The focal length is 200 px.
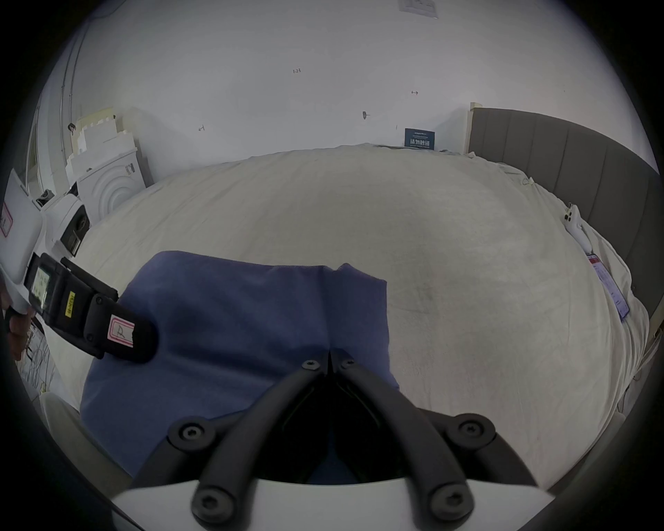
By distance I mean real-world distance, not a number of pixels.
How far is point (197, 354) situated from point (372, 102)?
3.823ft

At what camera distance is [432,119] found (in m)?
0.786

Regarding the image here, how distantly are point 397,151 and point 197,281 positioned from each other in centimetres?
81.4

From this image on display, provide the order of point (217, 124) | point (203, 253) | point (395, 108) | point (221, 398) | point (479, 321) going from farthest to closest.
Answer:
point (217, 124)
point (395, 108)
point (203, 253)
point (479, 321)
point (221, 398)

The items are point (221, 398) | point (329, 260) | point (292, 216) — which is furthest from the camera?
point (292, 216)

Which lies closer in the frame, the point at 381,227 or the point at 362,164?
the point at 381,227

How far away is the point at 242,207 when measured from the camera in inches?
12.01

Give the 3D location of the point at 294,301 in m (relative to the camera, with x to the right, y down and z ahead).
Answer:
(-0.026, 0.025, 0.133)

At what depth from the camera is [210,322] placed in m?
0.128

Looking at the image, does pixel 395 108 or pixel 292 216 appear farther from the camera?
pixel 395 108

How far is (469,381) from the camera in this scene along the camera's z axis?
9.7 cm

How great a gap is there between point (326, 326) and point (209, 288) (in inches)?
3.85

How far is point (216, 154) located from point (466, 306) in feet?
4.540

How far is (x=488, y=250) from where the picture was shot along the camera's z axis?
0.633 feet

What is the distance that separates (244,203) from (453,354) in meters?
0.360

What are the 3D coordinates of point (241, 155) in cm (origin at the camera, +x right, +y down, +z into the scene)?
(-54.2, -66.4, 97.5)

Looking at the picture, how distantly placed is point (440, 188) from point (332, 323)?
1.136 ft

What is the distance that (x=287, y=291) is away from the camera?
0.446 ft

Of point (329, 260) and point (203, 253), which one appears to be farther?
point (203, 253)

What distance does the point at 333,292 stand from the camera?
13.3cm

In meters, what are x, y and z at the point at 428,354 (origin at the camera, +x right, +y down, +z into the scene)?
(0.066, 0.061, 0.116)

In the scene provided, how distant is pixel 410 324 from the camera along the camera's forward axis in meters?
0.136

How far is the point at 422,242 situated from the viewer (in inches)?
8.22
